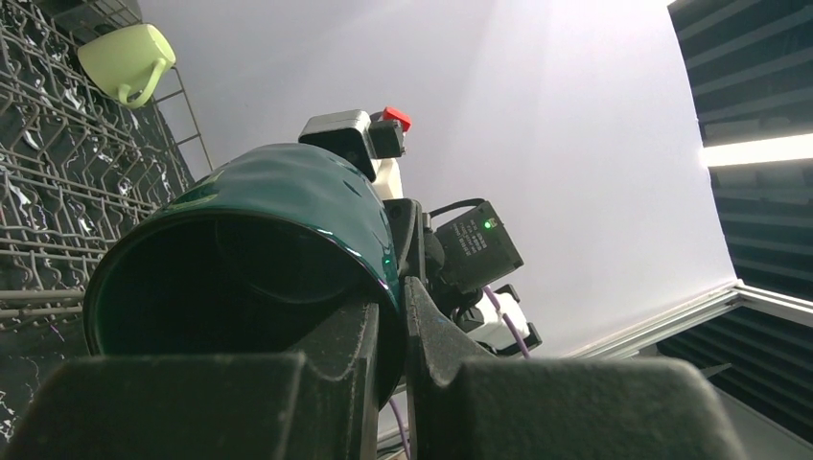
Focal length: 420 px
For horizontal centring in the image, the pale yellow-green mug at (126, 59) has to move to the right.
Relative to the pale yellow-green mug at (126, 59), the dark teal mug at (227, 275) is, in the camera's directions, 31.6 centimetres right, 26.2 centimetres down and 41.2 centimetres back.
